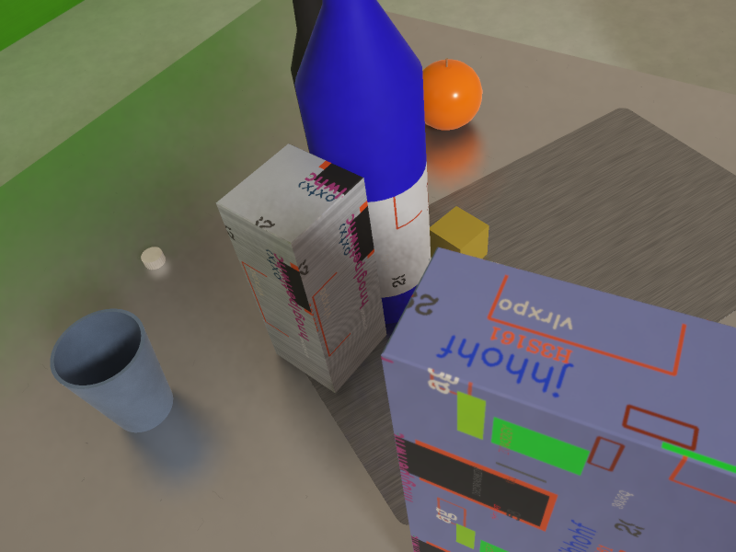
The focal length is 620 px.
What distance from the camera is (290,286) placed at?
438mm

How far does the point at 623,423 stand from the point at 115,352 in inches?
17.65

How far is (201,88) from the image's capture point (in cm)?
86.4

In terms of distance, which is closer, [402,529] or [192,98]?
[402,529]

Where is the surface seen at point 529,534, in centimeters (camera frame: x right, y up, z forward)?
(7.2, -11.6, 28.0)

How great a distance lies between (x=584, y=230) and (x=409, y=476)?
411 mm

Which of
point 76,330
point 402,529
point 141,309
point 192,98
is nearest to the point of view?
point 402,529

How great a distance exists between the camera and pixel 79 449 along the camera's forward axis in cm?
53.0

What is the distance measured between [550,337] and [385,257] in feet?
0.987

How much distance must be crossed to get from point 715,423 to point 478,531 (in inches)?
6.06

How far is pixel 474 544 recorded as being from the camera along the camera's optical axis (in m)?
0.326

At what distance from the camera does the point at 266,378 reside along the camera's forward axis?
0.555 meters

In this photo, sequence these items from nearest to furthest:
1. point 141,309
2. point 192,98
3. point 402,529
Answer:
point 402,529
point 141,309
point 192,98

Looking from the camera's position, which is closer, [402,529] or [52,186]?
[402,529]

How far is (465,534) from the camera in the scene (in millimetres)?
321

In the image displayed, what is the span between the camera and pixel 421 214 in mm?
499

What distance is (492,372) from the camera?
20.5cm

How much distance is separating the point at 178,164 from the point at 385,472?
46.9cm

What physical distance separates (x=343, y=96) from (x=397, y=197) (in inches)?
3.70

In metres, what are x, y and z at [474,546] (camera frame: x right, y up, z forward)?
(0.056, -0.142, 0.328)

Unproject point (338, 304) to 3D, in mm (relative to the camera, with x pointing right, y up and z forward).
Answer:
(-23, -21, 471)

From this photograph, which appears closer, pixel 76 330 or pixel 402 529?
pixel 402 529

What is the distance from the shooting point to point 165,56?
2.522m
